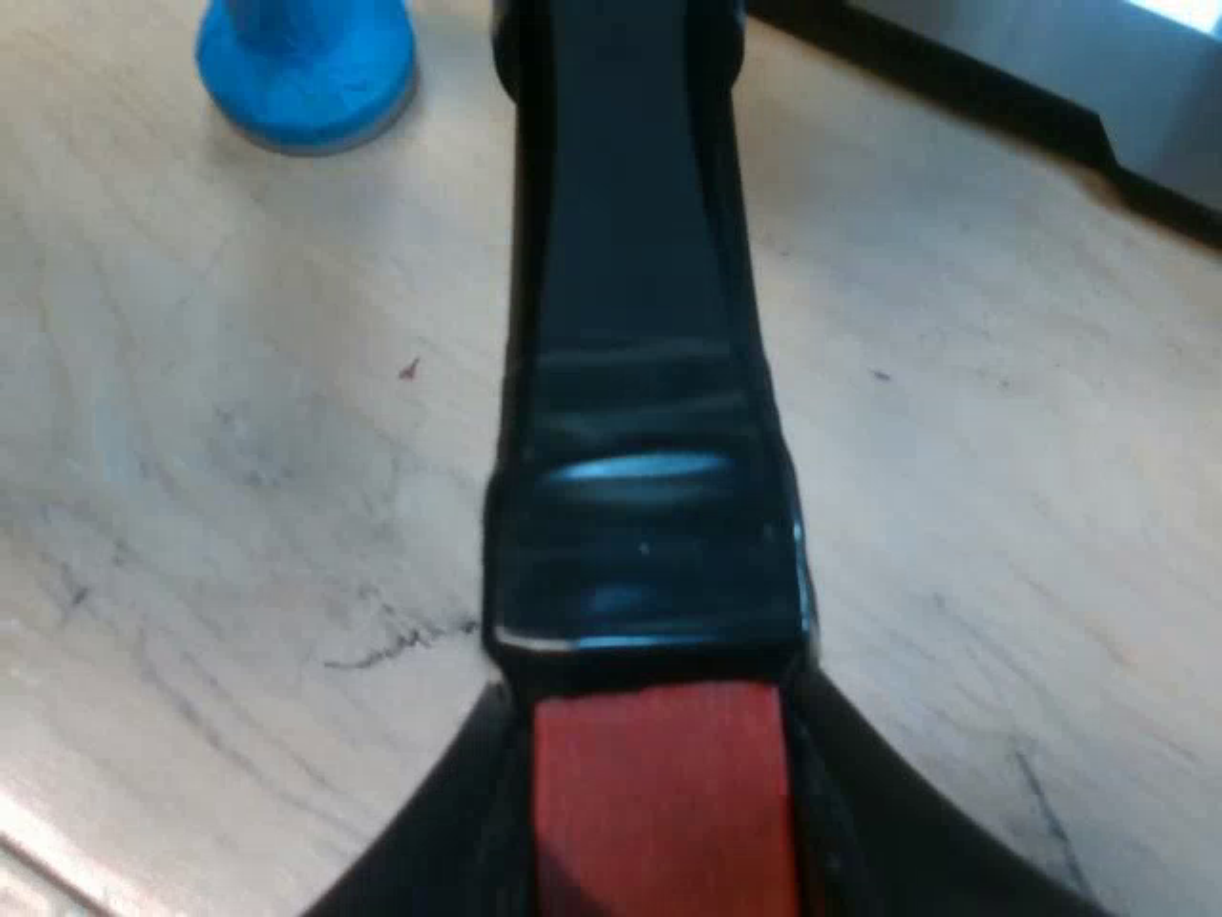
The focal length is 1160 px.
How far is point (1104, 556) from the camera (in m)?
0.246
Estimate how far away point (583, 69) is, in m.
0.108
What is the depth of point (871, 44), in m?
0.280
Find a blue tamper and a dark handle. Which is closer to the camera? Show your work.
Blue tamper: pixel (306, 67), depth ≈ 26.6 cm
Dark handle: pixel (640, 383), depth ≈ 9.5 cm
Compare the depths: 9.5 < 26.6
Closer to the camera: dark handle
